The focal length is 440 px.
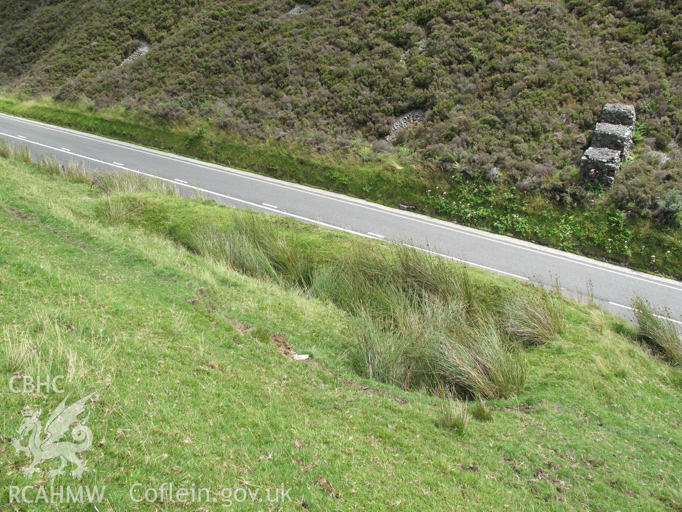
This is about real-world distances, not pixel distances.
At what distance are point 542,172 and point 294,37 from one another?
68.8 ft

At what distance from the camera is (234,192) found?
18969mm

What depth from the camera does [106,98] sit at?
3094 cm

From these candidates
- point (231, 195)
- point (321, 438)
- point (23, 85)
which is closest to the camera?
point (321, 438)

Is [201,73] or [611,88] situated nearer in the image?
[611,88]

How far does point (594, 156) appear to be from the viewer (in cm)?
1692

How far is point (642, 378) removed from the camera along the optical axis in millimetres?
8094

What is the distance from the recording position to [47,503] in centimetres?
348

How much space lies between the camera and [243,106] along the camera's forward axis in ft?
86.9

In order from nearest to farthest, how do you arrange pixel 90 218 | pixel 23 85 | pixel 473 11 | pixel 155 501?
pixel 155 501
pixel 90 218
pixel 473 11
pixel 23 85

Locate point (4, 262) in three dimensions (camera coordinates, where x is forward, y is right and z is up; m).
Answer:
(7.25, -5.54, -0.10)

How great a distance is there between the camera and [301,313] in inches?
366

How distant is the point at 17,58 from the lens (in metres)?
41.9

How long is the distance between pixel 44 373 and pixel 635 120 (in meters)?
22.1

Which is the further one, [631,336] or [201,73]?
[201,73]

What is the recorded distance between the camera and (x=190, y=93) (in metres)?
29.1

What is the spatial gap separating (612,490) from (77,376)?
6.38 meters

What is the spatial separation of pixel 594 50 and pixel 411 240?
17642 millimetres

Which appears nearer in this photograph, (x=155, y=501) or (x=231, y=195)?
(x=155, y=501)

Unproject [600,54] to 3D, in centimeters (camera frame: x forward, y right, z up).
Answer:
(2152, 1268, 982)

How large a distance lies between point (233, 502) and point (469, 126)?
1980cm

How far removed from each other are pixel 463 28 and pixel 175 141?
705 inches

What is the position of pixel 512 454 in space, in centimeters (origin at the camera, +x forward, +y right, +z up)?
(589, 229, -266)
